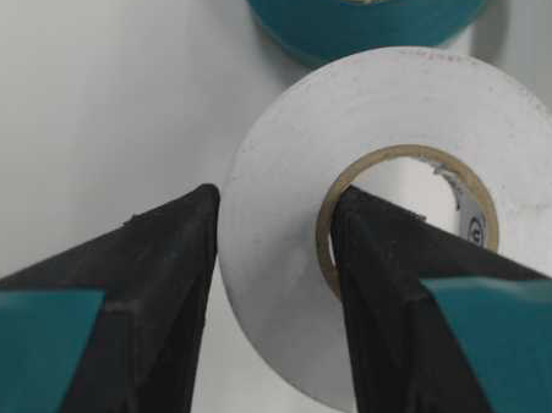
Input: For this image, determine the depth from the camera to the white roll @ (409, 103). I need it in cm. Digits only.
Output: 15.3
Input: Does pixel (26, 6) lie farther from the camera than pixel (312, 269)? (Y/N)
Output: Y
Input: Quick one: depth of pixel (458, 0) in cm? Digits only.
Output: 20.6
